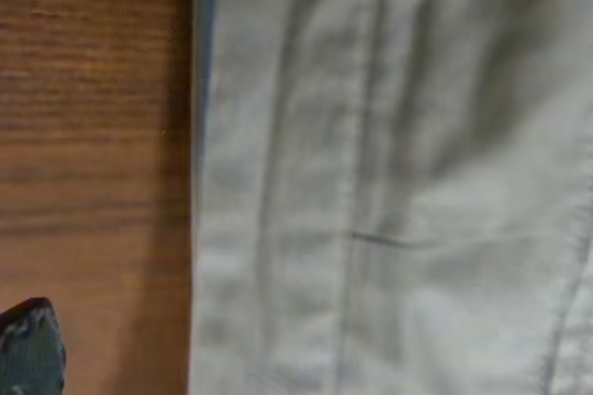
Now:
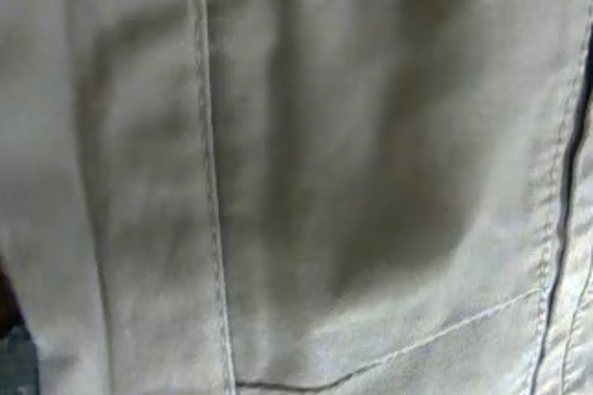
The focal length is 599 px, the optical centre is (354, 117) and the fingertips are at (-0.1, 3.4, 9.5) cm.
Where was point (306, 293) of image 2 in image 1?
[413, 172]
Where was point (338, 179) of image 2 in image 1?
[450, 96]
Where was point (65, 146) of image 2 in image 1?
[275, 41]
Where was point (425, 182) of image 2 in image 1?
[507, 112]
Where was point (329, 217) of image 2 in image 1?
[439, 122]
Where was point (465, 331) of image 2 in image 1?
[518, 243]
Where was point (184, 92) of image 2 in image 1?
[359, 19]
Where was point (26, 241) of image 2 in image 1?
[226, 87]
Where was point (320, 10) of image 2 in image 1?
out of view
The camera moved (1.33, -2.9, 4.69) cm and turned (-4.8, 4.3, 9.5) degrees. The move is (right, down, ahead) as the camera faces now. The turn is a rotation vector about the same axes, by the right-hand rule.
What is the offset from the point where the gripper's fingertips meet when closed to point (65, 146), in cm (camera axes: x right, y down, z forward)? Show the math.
Same point in image 1: (275, 41)
Lens distortion: small
Without the rotation = (275, 41) rotated by (4.8, -4.3, -9.5) degrees = (211, 6)
Parallax in x = 211 - 65 = 146 px
Pixels from centre = 211 - 354 = -143 px
Depth = (focal length · move right - pixels from centre · move ahead) / parallax = (599 · 1.33 - (-143) · 4.69) / 146 = (796.67 - (-670.67)) / 146 = 1467.34 / 146 = 10.1 cm
Right of the camera = (x - centre x) · depth / focal length = (65 - 354) · 10.1 / 599 = -4.9 cm
Down from the camera = (y - centre y) · depth / focal length = (146 - 117) · 10.1 / 599 = 0.5 cm
Offset = (right, down, depth) - fingertips = (-4.9, 0.5, 10.1) - (-0.1, 3.4, 9.5) = (-4.8, -2.9, 0.6) cm
Would the fingertips close on that exact spot? no
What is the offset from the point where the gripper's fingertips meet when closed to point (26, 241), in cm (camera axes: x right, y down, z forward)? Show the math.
Same point in image 1: (226, 87)
Lens distortion: small
Without the rotation = (226, 87) rotated by (4.8, -4.3, -9.5) degrees = (170, 61)
Parallax in y = 61 - 241 = -180 px
Pixels from centre = 61 - 117 = -56 px
Depth = (focal length · move down - pixels from centre · move ahead) / parallax = (599 · (-2.9) - (-56) · 4.69) / (-180) = (-1737.1 - (-262.64)) / (-180) = -1474.46 / (-180) = 8.2 cm
Right of the camera = (x - centre x) · depth / focal length = (26 - 354) · 8.2 / 599 = -4.5 cm
Down from the camera = (y - centre y) · depth / focal length = (241 - 117) · 8.2 / 599 = 1.7 cm
Offset = (right, down, depth) - fingertips = (-4.5, 1.7, 8.2) - (-0.1, 3.4, 9.5) = (-4.4, -1.7, -1.3) cm
Would the fingertips close on that exact spot? no
